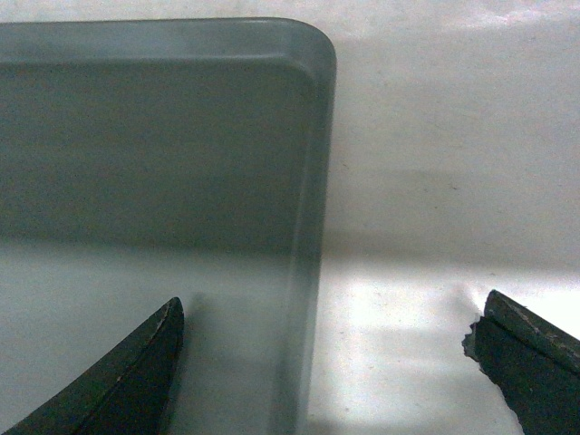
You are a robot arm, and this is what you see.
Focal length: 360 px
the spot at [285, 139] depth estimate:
144 millimeters
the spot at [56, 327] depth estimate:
110 millimeters
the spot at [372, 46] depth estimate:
172 millimeters
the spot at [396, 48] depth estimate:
171 millimeters
